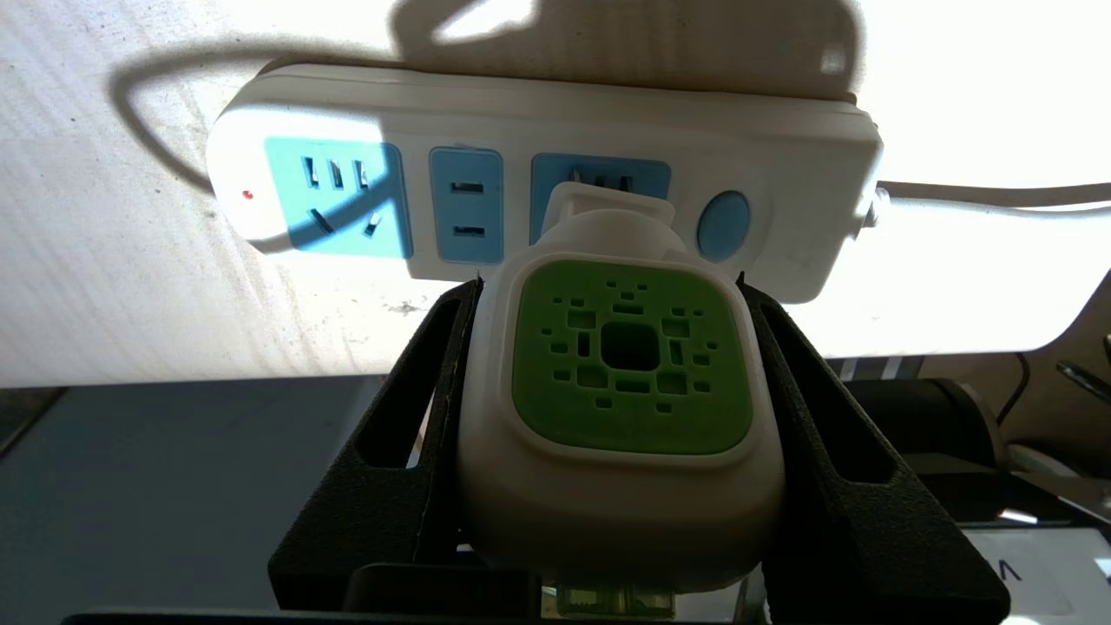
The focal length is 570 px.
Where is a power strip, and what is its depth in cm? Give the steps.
Pixel: (387, 167)
Edge pixels: (207, 159), (867, 207)
Span in pixels = √((867 - 207)² + (207 - 159)²) = 662 px
Actual span ≈ 17.6 cm
Depth = focal length · actual span / span in pixels = 570 · 17.6 / 662 = 15.2 cm
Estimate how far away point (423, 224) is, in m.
0.156
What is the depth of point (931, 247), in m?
0.179
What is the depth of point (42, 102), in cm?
15.9
